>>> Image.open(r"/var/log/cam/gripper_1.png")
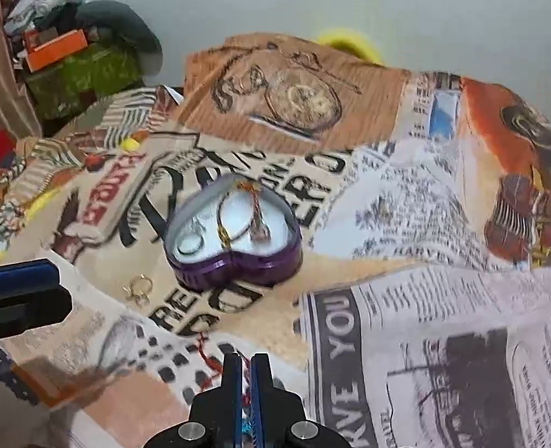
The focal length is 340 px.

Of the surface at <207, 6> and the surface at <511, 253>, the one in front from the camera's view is the surface at <511, 253>.
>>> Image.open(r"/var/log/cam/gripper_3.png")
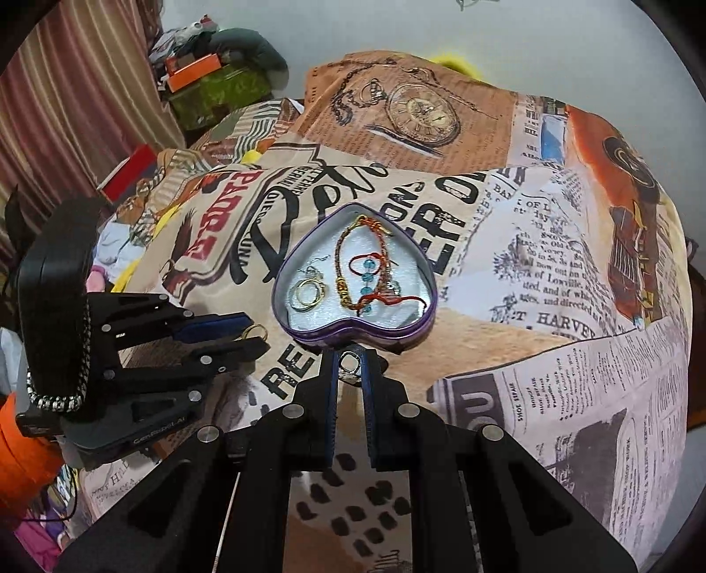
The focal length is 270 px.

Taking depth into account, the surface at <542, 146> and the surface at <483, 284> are 41 cm apart.
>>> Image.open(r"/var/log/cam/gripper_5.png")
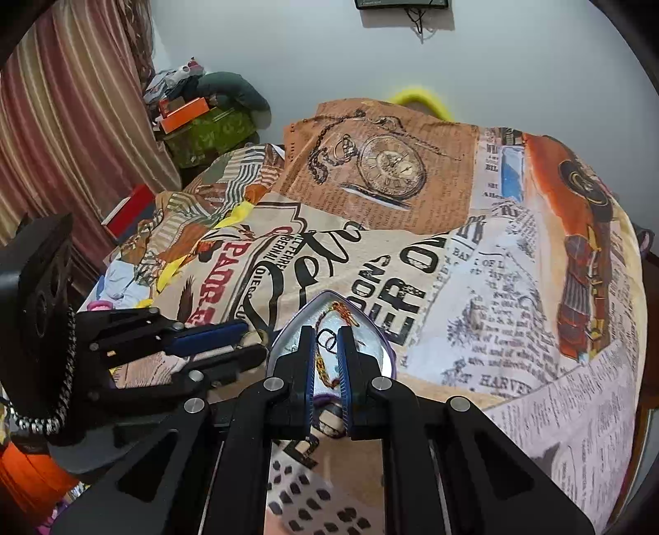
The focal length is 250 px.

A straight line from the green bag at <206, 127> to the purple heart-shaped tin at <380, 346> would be 148 cm long.
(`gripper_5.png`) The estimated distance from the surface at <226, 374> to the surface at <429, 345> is 16 cm.
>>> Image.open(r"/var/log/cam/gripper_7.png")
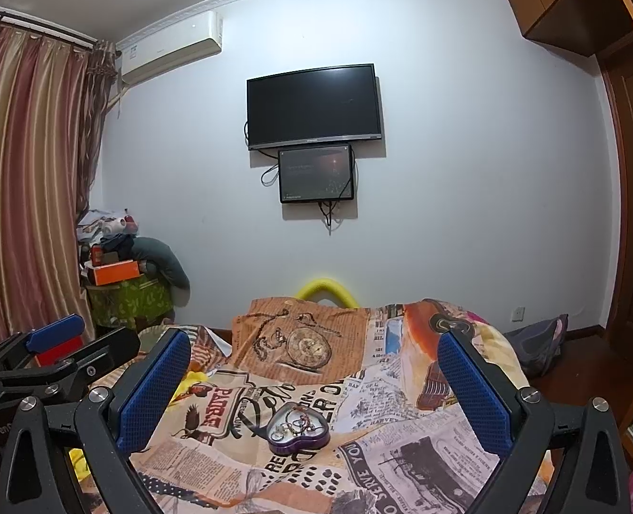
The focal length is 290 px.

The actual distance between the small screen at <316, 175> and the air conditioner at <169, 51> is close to 137 cm.
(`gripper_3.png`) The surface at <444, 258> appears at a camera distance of 19 cm.
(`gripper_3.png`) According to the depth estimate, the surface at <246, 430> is 7 cm from the camera.
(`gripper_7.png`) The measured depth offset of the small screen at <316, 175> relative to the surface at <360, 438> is 110 cm.
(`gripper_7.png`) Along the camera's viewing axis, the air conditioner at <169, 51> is 142 cm out.
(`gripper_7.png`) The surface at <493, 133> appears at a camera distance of 133 cm.
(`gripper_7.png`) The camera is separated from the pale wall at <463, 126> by 136 cm.
